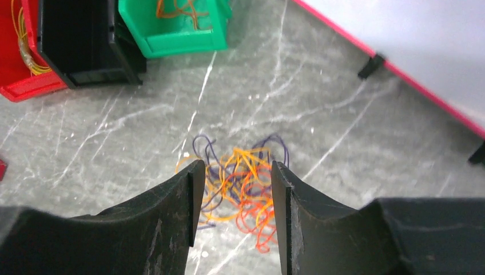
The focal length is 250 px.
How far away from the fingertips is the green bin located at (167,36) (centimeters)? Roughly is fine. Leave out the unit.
24

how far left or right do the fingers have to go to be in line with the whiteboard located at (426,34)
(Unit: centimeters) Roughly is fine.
right 18

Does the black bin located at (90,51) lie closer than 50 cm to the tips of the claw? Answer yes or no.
Yes.

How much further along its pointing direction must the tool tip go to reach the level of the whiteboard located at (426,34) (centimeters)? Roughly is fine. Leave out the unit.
15

